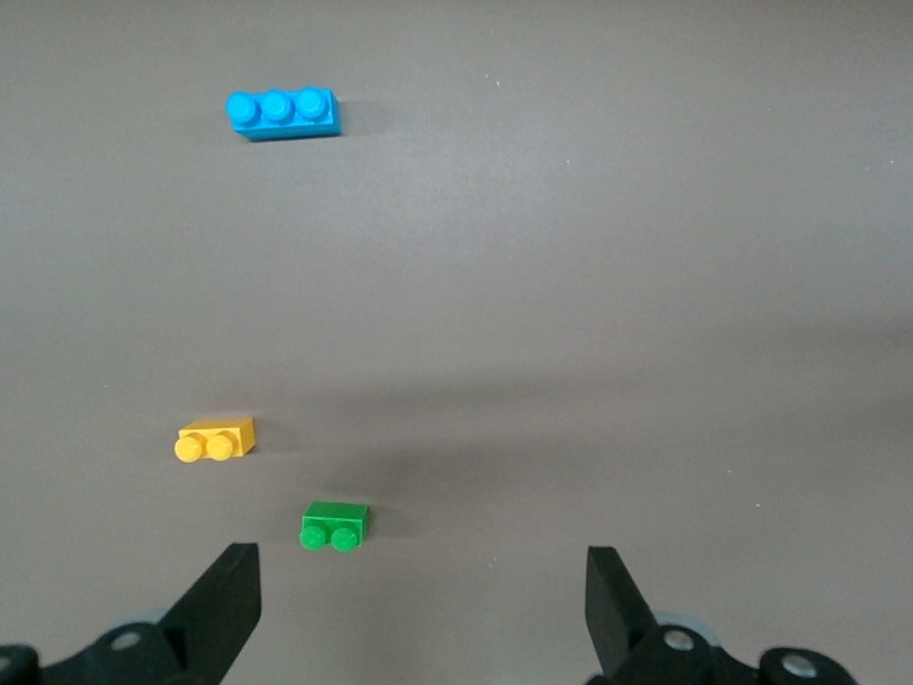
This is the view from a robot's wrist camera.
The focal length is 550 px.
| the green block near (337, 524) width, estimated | 7cm. |
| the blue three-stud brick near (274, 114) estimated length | 10cm. |
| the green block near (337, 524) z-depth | 57cm. |
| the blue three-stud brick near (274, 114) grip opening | 4cm. |
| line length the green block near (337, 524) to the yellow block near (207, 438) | 16cm. |
